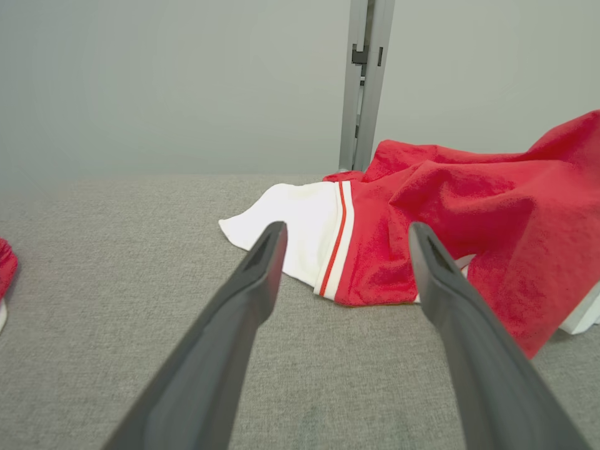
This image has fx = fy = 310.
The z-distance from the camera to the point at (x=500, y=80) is 59.7 centimeters.
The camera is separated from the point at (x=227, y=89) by 59.1 centimeters.
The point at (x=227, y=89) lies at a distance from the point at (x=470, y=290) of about 61.5 centimeters.
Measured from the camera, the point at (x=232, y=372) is 6.9 centimeters away.
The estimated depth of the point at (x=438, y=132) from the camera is 66.0 centimeters.
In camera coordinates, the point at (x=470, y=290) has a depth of 7.2 centimeters.
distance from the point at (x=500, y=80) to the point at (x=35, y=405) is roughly 82.7 centimeters
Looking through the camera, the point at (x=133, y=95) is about 58.9 centimeters away.
